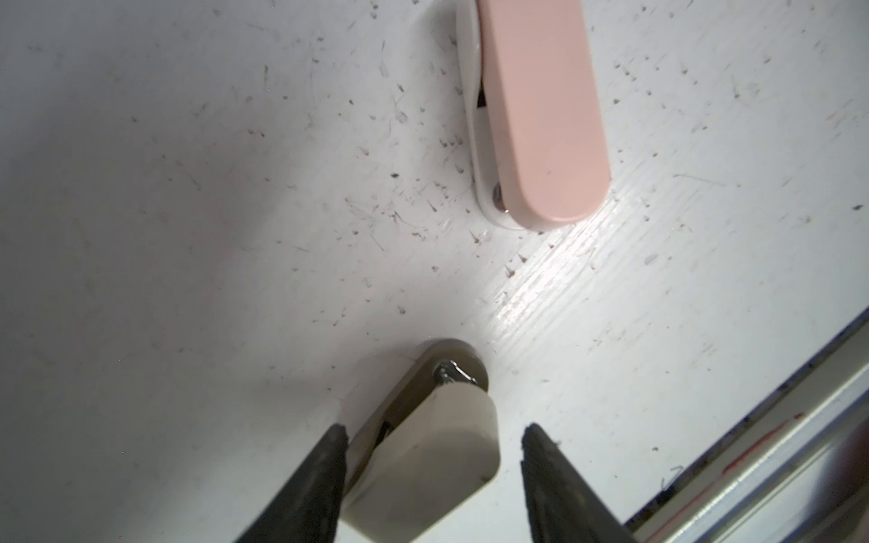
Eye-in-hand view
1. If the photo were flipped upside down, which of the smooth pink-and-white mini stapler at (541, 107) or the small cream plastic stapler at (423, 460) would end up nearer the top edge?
the small cream plastic stapler
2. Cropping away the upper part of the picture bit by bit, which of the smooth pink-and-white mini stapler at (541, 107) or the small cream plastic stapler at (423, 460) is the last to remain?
the small cream plastic stapler
